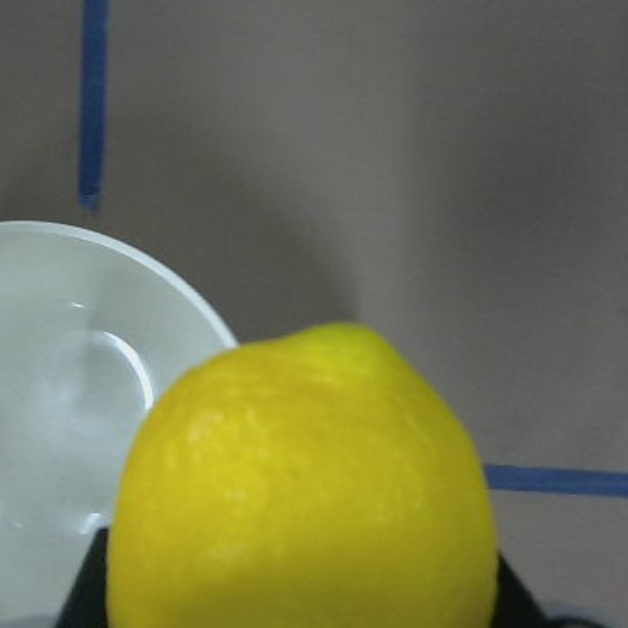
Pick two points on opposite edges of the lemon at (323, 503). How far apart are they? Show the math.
Actual size ≈ 6.0 cm
Opposite edges: (117, 503), (488, 503)
Apparent size = 488 - 117 = 371 px
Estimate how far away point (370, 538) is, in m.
0.11
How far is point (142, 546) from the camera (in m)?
0.12
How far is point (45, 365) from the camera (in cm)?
31.9
